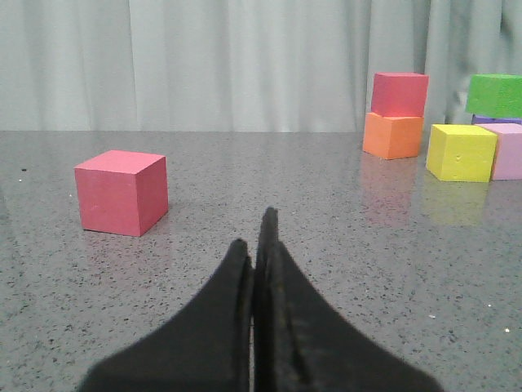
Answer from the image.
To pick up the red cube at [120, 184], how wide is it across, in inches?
approx. 3.2in
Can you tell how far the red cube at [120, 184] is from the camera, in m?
approx. 0.350m
